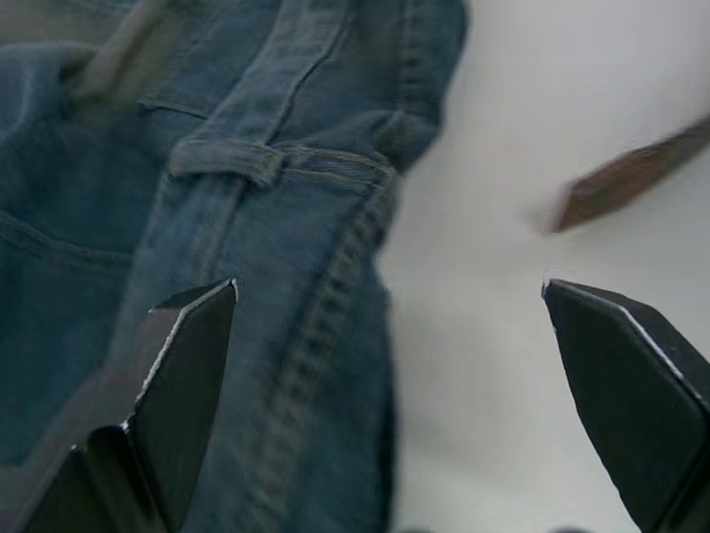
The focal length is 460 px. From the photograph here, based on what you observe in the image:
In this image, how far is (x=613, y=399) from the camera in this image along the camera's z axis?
0.079 metres

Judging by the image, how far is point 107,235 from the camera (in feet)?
0.635

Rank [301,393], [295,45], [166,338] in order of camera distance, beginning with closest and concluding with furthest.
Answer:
[166,338]
[301,393]
[295,45]

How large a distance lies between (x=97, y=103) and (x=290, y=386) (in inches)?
6.63

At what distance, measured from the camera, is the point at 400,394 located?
0.502ft

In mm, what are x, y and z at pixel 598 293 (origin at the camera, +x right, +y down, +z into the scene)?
(47, 5, 88)

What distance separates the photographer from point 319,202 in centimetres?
15.8

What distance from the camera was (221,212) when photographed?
161mm

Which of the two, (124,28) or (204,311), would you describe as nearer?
(204,311)

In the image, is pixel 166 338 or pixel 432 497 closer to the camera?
pixel 166 338

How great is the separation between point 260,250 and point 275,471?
0.068m

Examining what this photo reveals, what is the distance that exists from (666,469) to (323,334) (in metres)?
0.094

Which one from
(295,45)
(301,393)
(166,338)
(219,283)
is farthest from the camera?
(295,45)

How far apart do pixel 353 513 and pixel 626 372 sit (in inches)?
3.59

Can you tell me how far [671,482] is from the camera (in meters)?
0.065

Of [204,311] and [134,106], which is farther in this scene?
[134,106]

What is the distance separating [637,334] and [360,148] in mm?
117

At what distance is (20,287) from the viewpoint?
0.184 meters

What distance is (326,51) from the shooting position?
20.4cm

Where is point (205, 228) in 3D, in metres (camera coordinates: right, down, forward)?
(-0.053, -0.013, 0.161)

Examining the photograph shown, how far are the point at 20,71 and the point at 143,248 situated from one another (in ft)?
0.369

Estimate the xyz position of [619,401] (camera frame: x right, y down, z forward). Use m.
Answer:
(0.045, 0.023, 0.077)

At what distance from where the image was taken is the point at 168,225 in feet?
0.564
